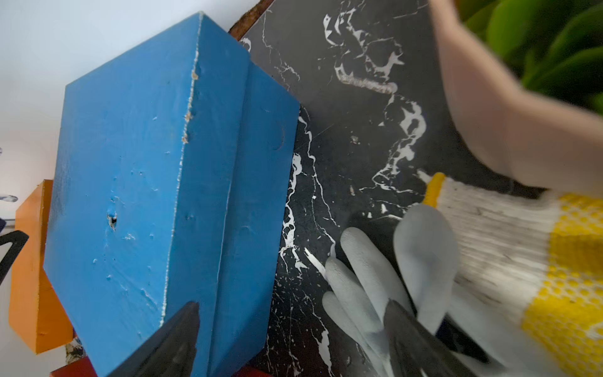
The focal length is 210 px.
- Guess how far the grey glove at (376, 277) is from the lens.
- 146 millimetres.
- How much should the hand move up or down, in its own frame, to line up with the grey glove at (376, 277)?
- 27 millimetres down.
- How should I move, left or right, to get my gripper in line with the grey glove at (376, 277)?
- Right.
